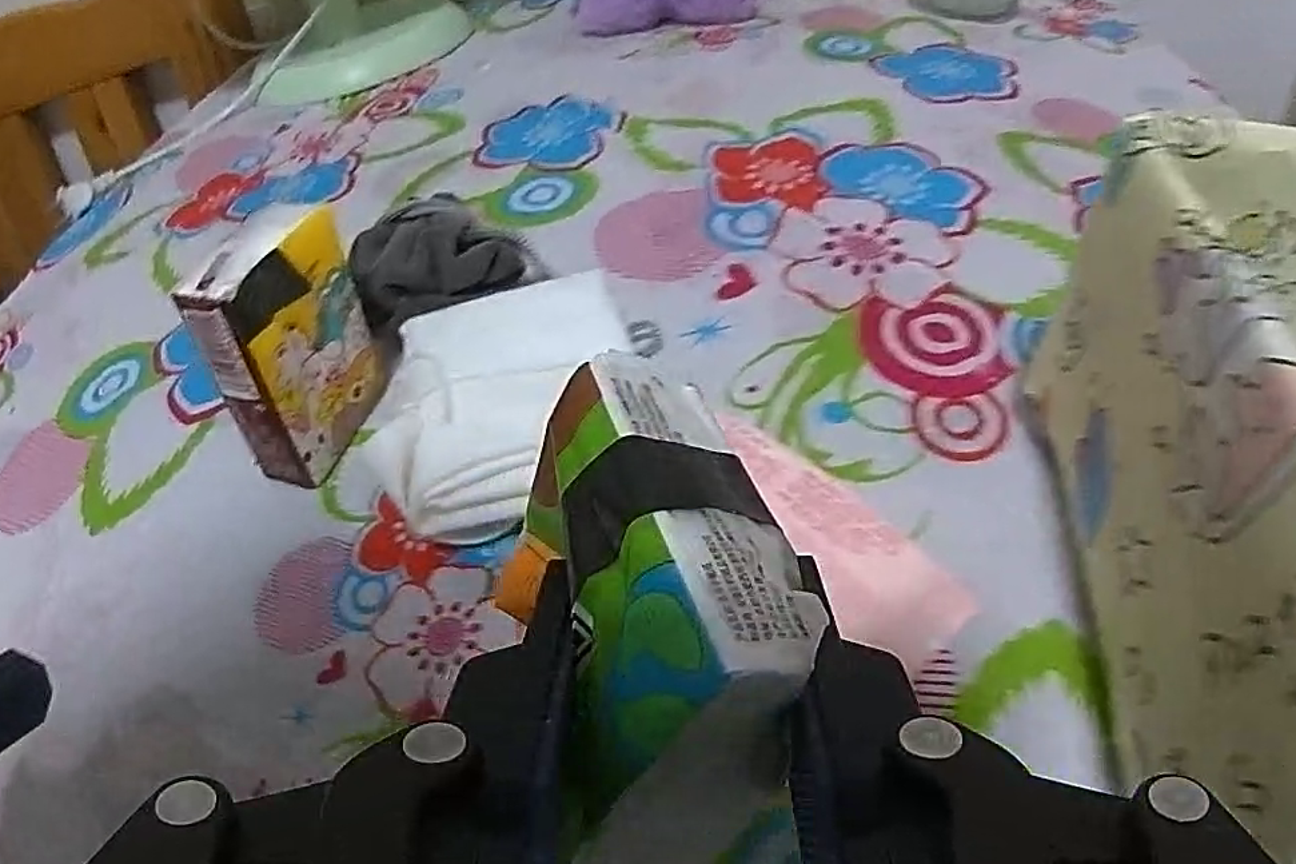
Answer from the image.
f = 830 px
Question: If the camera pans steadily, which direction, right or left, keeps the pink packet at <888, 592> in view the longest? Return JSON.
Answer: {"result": "right"}

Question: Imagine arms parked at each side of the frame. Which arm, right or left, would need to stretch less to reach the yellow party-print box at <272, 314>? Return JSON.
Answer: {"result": "left"}

